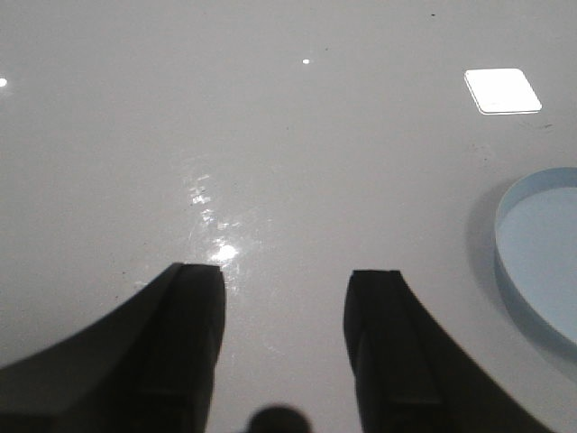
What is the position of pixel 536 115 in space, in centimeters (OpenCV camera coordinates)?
(26.7, -8.7, 48.0)

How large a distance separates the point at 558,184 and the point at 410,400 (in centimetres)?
42.0

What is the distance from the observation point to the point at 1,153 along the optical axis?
43.0cm

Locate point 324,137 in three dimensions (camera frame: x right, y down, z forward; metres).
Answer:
(0.036, -0.060, 0.453)

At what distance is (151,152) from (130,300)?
362 mm

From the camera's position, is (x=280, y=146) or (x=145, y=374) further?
(x=280, y=146)

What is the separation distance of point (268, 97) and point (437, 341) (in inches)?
16.83

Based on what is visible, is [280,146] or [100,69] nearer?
[280,146]

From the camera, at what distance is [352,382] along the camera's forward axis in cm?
30.9

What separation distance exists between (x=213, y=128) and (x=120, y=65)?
0.154m

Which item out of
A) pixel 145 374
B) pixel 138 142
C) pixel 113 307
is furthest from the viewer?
pixel 138 142

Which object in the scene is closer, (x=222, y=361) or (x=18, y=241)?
(x=222, y=361)

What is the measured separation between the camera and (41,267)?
359mm

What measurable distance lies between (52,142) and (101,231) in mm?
127

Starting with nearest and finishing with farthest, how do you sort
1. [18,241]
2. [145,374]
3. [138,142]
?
[145,374]
[18,241]
[138,142]

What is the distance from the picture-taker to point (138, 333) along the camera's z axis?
0.082 m

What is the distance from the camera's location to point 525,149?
450 millimetres

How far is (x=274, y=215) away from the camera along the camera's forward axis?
0.394 m

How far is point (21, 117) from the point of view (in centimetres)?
46.1

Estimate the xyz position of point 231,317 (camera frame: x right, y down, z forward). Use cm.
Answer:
(-4.4, 9.2, 33.7)

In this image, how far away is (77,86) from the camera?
1.613 ft

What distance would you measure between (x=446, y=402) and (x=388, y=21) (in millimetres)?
585

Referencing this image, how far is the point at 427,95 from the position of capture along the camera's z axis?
49.6cm
